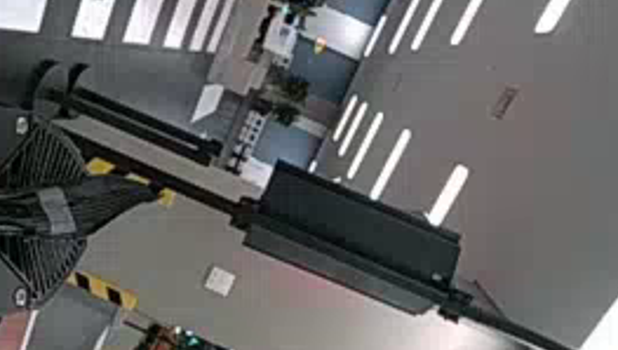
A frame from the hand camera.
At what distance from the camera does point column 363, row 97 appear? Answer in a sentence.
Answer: Measured from the camera, point column 363, row 97 is 10.45 m away.
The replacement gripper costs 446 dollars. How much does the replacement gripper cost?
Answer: 446 dollars
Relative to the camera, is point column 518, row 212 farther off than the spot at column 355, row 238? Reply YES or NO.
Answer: YES
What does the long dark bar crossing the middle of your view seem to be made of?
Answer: Dark metal or hard plastic
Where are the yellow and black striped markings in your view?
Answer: Next to the black gripper part, on the left
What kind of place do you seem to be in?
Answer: It looks like a large indoor space with bright strip lights and a plain grey surface.
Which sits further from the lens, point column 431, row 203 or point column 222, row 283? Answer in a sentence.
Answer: Of point column 222, row 283 and point column 431, row 203, the more distant from the viewpoint is point column 431, row 203.
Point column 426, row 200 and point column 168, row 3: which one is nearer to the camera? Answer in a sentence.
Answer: Of point column 426, row 200 and point column 168, row 3, the lower depth value goes to point column 168, row 3.
